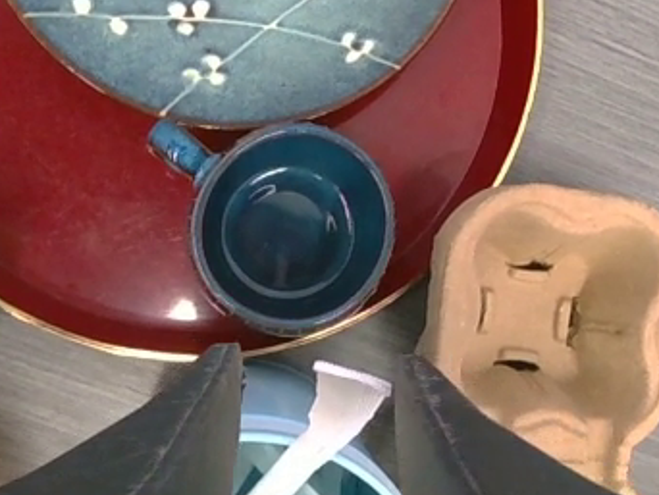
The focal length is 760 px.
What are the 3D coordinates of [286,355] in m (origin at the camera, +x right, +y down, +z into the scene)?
(-0.020, 0.050, 0.345)

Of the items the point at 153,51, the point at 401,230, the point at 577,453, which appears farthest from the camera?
the point at 401,230

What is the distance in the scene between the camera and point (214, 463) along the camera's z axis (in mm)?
116

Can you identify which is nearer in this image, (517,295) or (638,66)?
(517,295)

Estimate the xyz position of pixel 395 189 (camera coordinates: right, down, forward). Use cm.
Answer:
(3.1, -2.6, 35.1)

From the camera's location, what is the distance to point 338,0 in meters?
0.335

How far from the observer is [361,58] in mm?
329

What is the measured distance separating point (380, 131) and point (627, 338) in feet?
0.462

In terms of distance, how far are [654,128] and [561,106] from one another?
4.8 centimetres

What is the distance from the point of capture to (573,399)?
31.8 centimetres

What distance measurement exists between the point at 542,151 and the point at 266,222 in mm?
136

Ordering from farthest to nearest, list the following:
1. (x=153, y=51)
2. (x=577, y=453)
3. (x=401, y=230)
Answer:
(x=401, y=230)
(x=153, y=51)
(x=577, y=453)

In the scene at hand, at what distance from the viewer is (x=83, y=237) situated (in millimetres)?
333

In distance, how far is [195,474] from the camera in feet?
0.324

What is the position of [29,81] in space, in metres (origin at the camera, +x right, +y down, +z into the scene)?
(-0.132, -0.073, 0.334)

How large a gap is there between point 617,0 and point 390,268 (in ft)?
0.571

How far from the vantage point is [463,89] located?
1.166ft

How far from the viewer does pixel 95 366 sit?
1.101 ft

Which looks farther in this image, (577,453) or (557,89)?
(557,89)

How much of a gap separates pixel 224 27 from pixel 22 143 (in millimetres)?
102

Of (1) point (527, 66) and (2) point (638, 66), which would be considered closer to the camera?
(1) point (527, 66)

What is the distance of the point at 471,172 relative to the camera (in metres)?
0.352

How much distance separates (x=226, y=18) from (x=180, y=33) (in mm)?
21
